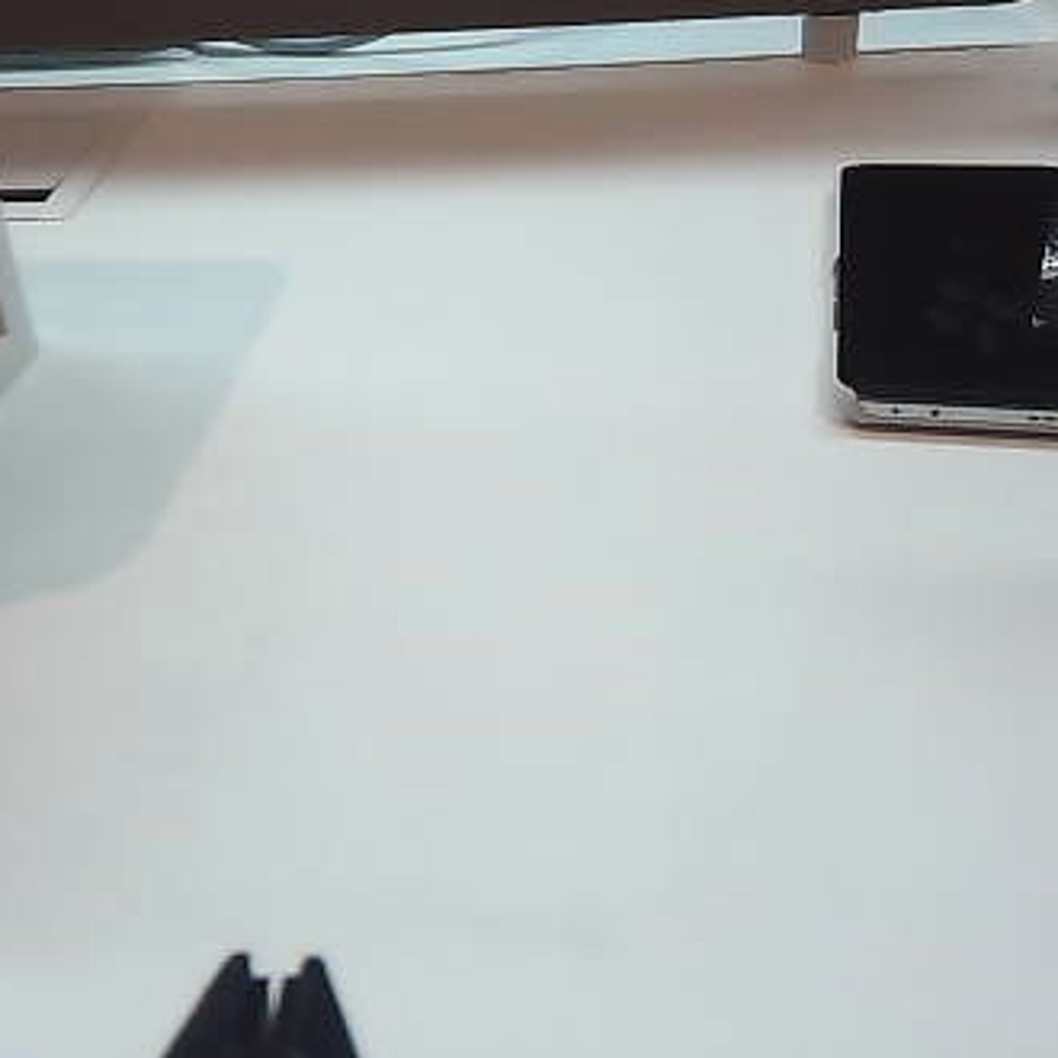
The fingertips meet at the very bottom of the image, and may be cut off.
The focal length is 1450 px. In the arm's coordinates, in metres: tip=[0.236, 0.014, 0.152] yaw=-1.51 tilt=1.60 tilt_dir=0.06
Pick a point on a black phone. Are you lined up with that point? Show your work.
Black phone: at (985, 286)
Spot straight below the gripper: below the picture
Gap right in the picture ≈ 0.165 m
Gap up in the picture ≈ 0.341 m
Picture right, in the arm's axes = (cos(yaw), sin(yaw)) = (cos(-1.51), sin(-1.51)) = (0.061, -0.998)
Picture up, in the arm's axes = (-sin(yaw), cos(yaw)) = (0.998, 0.061)
Move = gap right × picture right + gap up × picture up = 0.165 × (0.061, -0.998) + 0.341 × (0.998, 0.061) = (0.350, -0.144) m
Goal = tip + move = (0.236, 0.014) + (0.350, -0.144) = (0.586, -0.130) m
Distance to move = √(0.350² + (-0.144)²) = 0.378 m
Lined up (within 0.02 m)? 0.378 ≥ 0.02, so no
